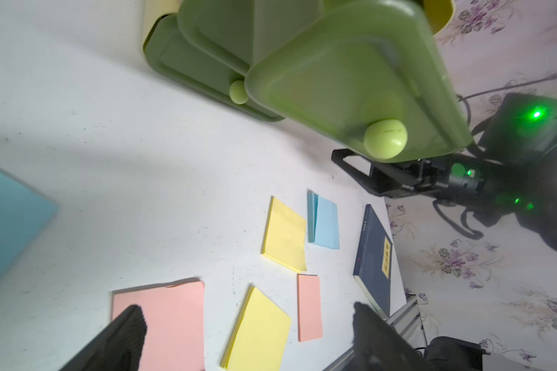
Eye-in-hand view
Relative to the gripper, where exactly is the pink note at pixel (310, 329): left/right, above/below, ahead/behind (cm)? Reply in plain English.
=> 7.8 cm right, 22.7 cm down and 14.2 cm forward.
Determine whether the light blue sticky note at pixel (322, 210) is within 13 cm of the end-effector fingertips. Answer yes or no.
=> No
